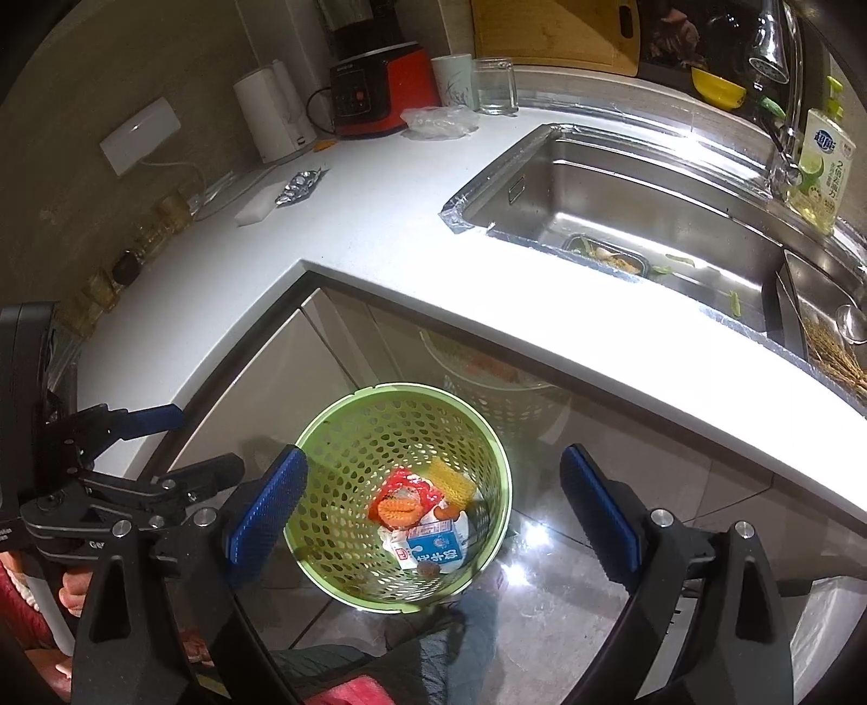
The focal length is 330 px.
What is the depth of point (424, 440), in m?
0.495
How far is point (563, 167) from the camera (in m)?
0.517
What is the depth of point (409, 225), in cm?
32.7
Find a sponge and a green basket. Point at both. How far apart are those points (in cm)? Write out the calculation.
Sponge: pixel (459, 491), depth: about 52.0 cm
Green basket: pixel (377, 429), depth: about 46.4 cm
Gap in the image plane: about 16.9 cm
Depth gap = 52.0 - 46.4 = 5.6 cm
Total distance = sqrt(gap in the image plane^2 + depth gap^2) = sqrt(16.9^2 + 5.6^2) = 17.8 cm
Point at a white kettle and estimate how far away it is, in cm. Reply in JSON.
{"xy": [272, 108], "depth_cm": 51.5}
